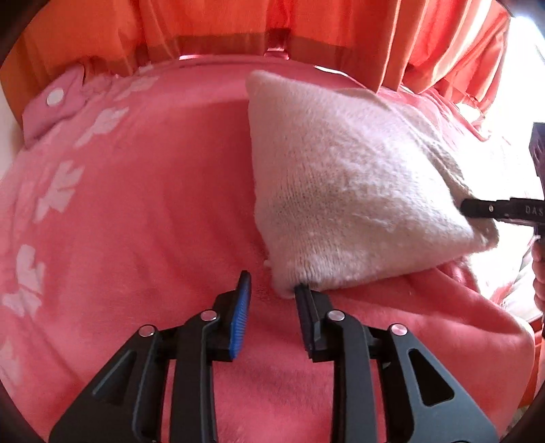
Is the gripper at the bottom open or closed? It's open
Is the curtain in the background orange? Yes, the curtain is orange.
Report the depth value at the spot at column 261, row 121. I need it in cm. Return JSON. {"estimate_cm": 17.2}
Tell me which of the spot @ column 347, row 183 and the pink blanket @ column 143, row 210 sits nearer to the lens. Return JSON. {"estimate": "spot @ column 347, row 183"}
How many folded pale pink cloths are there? Just one
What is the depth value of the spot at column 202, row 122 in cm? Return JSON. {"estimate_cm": 23.6}
